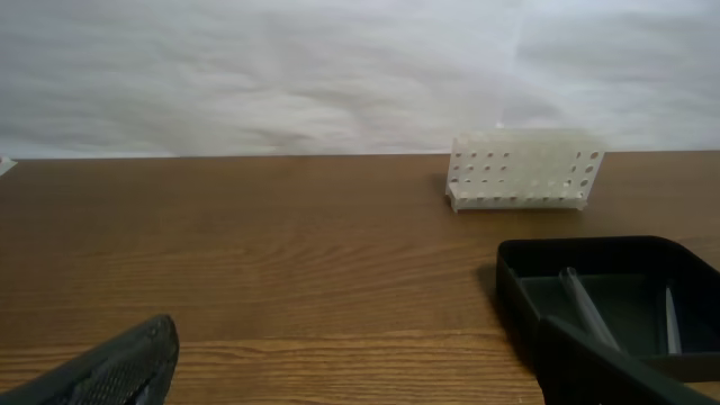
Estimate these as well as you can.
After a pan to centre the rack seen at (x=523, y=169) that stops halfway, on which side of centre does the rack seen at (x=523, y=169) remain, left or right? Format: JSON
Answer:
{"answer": "right"}
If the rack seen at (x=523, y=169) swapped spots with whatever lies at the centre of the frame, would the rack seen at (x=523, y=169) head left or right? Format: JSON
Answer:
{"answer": "left"}
